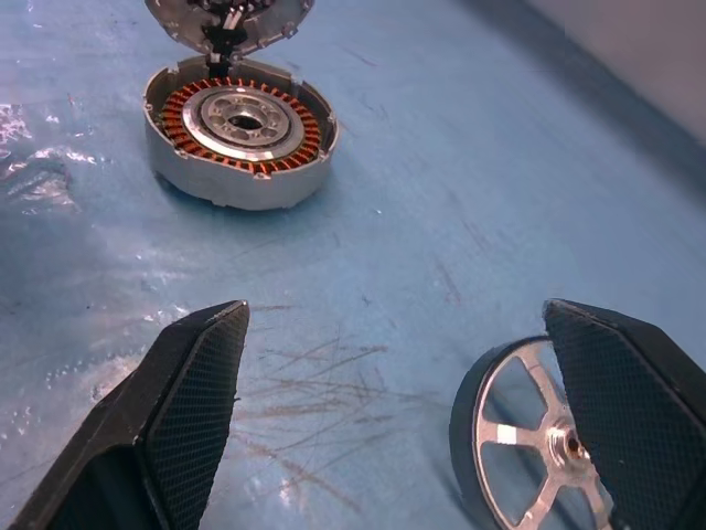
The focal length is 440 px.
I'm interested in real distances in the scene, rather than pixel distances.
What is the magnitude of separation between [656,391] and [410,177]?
0.235m

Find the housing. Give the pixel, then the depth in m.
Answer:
[239,131], 0.214 m

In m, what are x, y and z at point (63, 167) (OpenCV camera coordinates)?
(-0.143, -0.049, 0.214)

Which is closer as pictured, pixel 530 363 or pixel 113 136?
pixel 530 363

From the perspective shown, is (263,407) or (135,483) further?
(263,407)

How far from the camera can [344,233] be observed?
0.241 meters

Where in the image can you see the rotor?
(541, 442)

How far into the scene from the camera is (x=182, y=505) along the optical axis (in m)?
0.068

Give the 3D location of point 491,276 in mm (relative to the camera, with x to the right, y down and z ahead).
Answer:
(83, 6, 255)

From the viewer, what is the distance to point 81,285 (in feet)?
0.589

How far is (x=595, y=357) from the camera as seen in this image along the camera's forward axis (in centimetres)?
8.4

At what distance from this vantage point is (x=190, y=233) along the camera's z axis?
21.1 cm

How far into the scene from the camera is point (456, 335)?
0.727 ft

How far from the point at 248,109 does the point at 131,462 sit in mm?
201

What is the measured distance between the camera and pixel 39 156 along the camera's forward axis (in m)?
0.214

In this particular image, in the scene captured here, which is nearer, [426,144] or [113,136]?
[113,136]

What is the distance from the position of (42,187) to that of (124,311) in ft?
0.268

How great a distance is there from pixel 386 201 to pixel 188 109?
0.122m

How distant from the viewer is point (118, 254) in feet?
0.636
